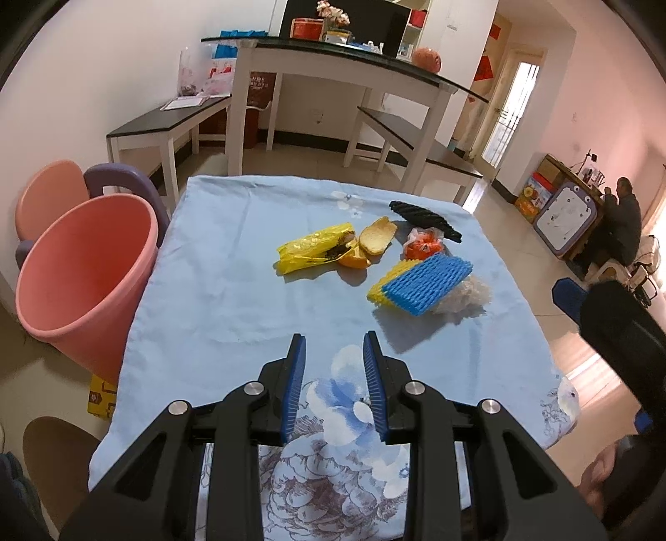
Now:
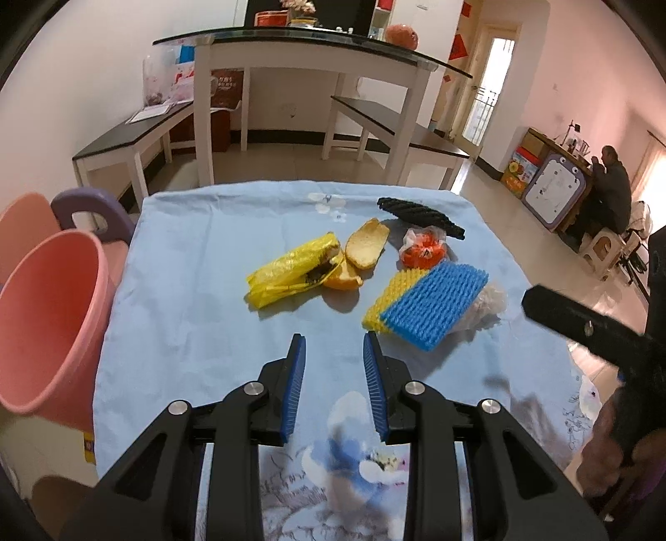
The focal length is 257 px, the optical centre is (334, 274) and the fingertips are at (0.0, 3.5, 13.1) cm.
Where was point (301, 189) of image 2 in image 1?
[326, 187]
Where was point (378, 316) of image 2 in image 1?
[380, 289]
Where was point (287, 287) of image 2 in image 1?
[311, 258]
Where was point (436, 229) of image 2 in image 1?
[436, 230]
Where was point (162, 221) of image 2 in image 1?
[205, 198]
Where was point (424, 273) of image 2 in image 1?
[421, 261]
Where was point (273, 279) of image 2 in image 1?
[300, 250]
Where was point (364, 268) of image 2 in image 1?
[373, 254]
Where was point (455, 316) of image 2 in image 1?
[441, 292]
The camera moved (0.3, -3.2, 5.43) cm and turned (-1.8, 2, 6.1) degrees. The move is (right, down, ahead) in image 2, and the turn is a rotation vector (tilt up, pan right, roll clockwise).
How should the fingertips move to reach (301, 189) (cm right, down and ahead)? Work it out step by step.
Match in image 1: (326, 187)
Lens distortion: small
Without the rotation = (326, 187) rotated by (1.8, -2, -6.1) degrees = (307, 180)
Disparity in y = 180 − 189 = -9 px, too small to triangulate
Depth ≈ 32.2 cm
Right of the camera ≈ -4.3 cm
Down from the camera ≈ -11.1 cm
From the fingertips = (right, down, depth) − fingertips = (-4.3, -11.1, 32.2) − (0.0, 3.5, 13.1) = (-4.3, -14.6, 19.1) cm
Between the fingers? no
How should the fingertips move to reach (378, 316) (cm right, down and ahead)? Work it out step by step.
Match in image 1: (380, 289)
Lens distortion: small
Without the rotation = (380, 289) rotated by (1.8, -2, -6.1) degrees = (372, 276)
Disparity in y = 276 − 316 = -40 px
Pixels from centre = 276 − 274 = 2 px
Depth = (focal length × move down − pixels from centre × move ahead) ÷ disparity = (257 × (-3.2) − 2 × 5.43) ÷ (-40) = (-822.4 − 10.86) ÷ (-40) = -833.26 ÷ (-40) = 20.8 cm
Right of the camera = (x − centre x) × depth ÷ focal length = (378 − 334) × 20.8 ÷ 257 = 3.6 cm
Down from the camera = (y − centre y) × depth ÷ focal length = (316 − 274) × 20.8 ÷ 257 = 3.4 cm
From the fingertips = (right, down, depth) − fingertips = (3.6, 3.4, 20.8) − (0.0, 3.5, 13.1) = (3.6, -0.1, 7.7) cm
Between the fingers? no
